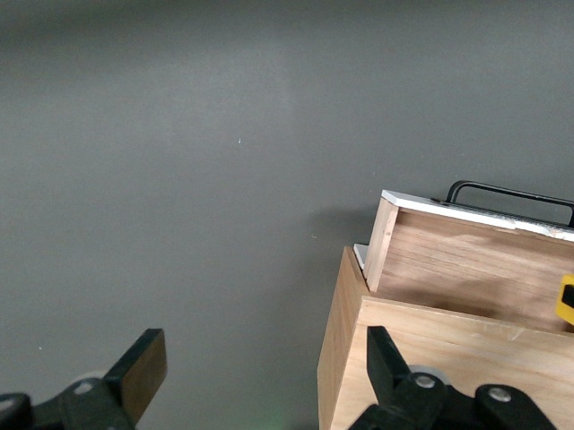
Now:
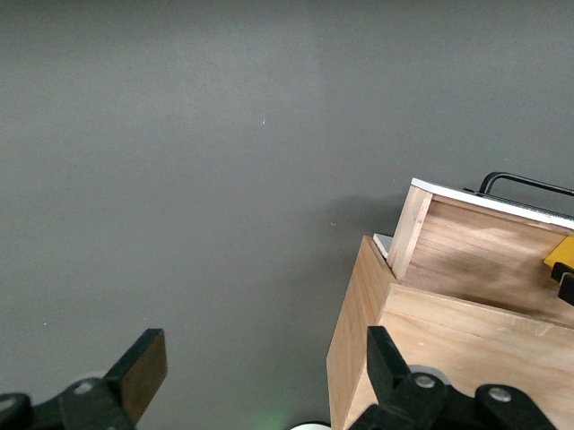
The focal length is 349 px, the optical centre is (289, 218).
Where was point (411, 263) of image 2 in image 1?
[386, 274]
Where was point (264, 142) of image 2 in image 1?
[241, 161]
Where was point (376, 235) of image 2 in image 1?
[356, 245]
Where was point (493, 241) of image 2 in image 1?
[466, 247]
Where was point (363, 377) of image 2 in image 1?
[343, 389]
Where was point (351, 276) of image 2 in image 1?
[335, 286]
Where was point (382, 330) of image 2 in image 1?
on the gripper
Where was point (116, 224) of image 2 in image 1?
[103, 247]
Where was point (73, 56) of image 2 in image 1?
[53, 89]
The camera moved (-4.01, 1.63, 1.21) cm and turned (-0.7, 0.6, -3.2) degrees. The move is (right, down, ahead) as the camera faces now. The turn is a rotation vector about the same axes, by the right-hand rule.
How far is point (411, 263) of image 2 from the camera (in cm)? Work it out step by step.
Match in image 1: (386, 274)
Lens distortion: small
Without the rotation = (386, 274) rotated by (0.7, -0.6, 3.2) degrees = (379, 275)
Shift in x = 379 - 411 = -32 px
Pixels from centre = 379 - 289 = 90 px
Depth = (focal length * move right - pixels from centre * move ahead) / shift = (349 * (-4.01) - 90 * 1.21) / (-32) = (-1399.49 - 108.9) / (-32) = -1508.39 / (-32) = 47.1 cm
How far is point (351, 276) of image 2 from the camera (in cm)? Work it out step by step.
Match in image 1: (335, 286)
Lens distortion: small
Without the rotation = (335, 286) rotated by (0.7, -0.6, 3.2) degrees = (327, 284)
Shift in x = 327 - 351 = -24 px
Pixels from centre = 327 - 289 = 38 px
Depth = (focal length * move right - pixels from centre * move ahead) / shift = (349 * (-4.01) - 38 * 1.21) / (-24) = (-1399.49 - 45.98) / (-24) = -1445.47 / (-24) = 60.2 cm
